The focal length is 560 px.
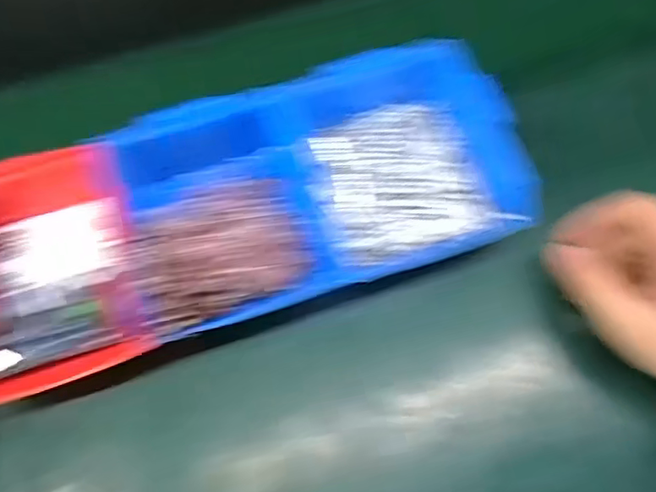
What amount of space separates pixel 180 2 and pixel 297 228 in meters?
0.909

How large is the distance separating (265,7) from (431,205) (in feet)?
2.957

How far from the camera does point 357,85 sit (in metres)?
0.380

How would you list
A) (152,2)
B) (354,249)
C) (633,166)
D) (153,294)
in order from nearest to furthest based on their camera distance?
(153,294) → (354,249) → (633,166) → (152,2)

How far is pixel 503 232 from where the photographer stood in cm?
35.9

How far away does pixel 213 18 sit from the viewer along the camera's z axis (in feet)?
3.743

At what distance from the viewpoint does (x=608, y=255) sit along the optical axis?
0.331 m

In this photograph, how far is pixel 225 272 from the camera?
0.349m

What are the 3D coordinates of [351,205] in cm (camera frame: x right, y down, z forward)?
(1.6, -2.8, 38.9)

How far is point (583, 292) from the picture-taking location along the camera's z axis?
342mm

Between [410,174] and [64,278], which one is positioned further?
[410,174]

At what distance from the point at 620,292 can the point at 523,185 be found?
8.6cm

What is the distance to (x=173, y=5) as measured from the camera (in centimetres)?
110.9

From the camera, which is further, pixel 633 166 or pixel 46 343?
pixel 633 166

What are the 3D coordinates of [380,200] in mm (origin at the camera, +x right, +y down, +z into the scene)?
(37, -31, 389)

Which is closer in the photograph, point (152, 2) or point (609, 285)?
point (609, 285)

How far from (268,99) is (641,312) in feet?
0.860

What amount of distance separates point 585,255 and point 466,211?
3.03 inches

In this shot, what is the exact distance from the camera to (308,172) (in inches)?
15.51

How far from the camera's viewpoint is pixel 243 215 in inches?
14.80

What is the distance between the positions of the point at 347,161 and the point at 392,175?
0.034 m

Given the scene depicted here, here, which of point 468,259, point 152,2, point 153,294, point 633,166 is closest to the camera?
point 153,294

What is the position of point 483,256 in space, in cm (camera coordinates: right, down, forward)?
(11.4, 0.8, 41.3)
